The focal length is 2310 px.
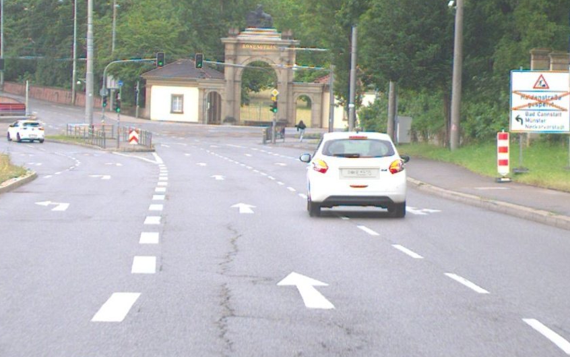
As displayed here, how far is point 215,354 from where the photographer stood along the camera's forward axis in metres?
15.2

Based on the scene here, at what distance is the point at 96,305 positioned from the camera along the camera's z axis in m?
18.6

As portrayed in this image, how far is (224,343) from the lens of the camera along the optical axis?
15807 mm

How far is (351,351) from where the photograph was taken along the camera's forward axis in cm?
1534

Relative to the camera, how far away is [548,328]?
1718 cm
